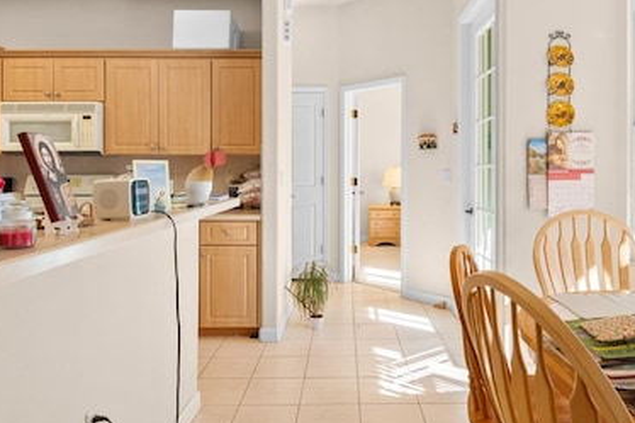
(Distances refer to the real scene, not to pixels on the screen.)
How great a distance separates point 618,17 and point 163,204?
273 cm

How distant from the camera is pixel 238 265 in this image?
4.00 metres

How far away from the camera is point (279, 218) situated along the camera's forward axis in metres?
3.98

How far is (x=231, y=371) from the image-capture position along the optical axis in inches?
134

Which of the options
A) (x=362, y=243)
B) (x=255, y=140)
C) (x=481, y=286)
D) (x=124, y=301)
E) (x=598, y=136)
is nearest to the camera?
(x=481, y=286)

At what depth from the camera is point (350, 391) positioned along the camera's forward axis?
3043mm

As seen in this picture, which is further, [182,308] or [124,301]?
[182,308]

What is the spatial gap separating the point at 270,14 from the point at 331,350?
2.45m

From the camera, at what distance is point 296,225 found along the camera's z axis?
577cm

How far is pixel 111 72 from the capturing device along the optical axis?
13.7ft

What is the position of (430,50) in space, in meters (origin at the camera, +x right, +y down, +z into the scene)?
(1.06, -1.51, 4.75)

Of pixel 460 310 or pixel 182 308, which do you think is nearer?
pixel 460 310

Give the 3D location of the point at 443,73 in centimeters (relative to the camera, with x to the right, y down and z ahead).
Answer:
(116, -126, 466)

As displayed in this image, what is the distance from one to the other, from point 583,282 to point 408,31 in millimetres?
3260

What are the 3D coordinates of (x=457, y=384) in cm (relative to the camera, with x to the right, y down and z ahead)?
(83, 102, 312)

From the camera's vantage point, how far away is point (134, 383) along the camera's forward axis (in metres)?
2.05

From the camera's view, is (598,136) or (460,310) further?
(598,136)

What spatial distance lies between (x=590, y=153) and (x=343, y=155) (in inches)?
115

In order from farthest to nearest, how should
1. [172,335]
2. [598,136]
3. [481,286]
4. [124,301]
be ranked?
[598,136]
[172,335]
[124,301]
[481,286]

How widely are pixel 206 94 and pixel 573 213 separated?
2.86 m

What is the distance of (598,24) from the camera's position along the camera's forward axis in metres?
2.93

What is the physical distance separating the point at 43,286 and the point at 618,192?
296cm

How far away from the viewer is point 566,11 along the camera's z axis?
294 cm
